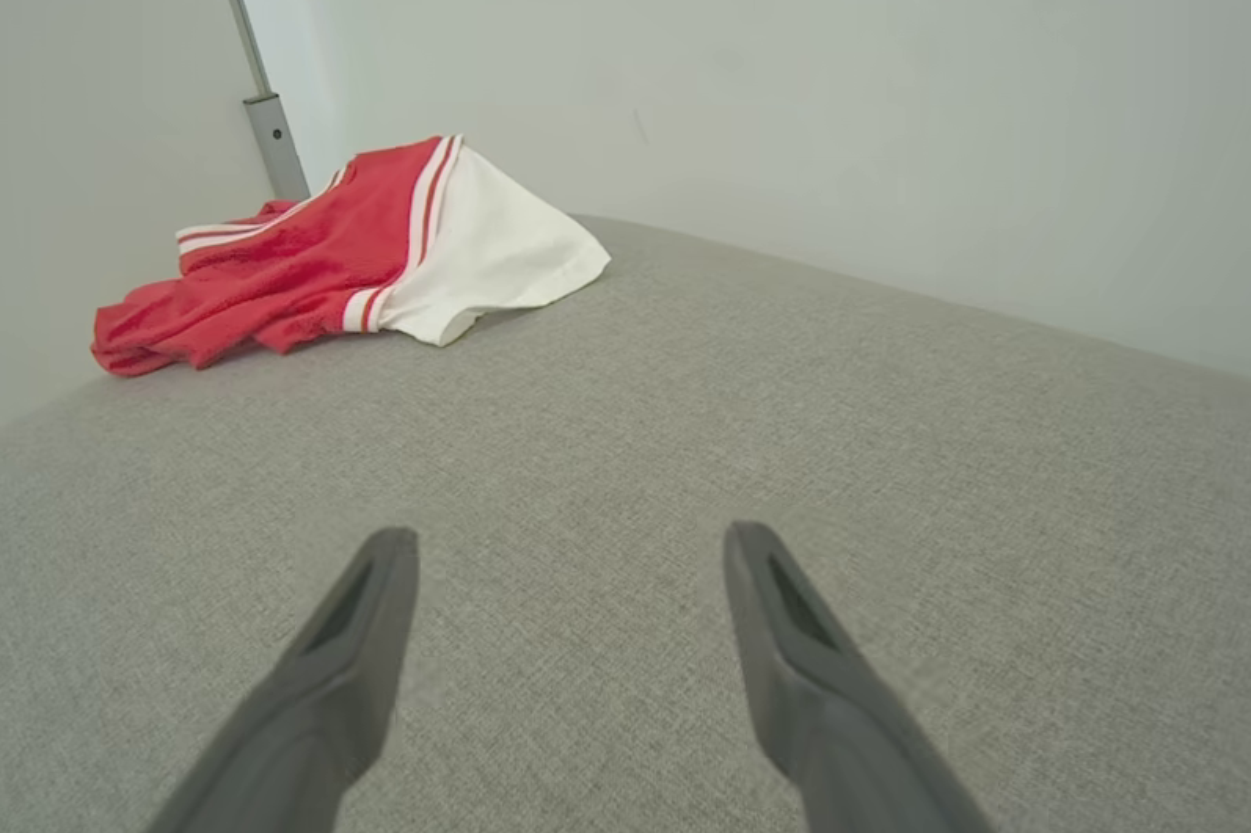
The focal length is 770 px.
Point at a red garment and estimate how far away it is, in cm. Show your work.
Position in the image: (286, 270)
Edges: (94, 357), (437, 212)
Size in the image = √((437 - 94)² + (357 - 212)²) = 372 px
Physical size ≈ 20.2 cm
Distance from the camera = focal length × physical size / size in the image = 770 × 20.2 / 372 = 41.8 cm
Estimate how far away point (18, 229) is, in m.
0.822
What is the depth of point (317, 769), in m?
0.076
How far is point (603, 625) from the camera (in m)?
0.219
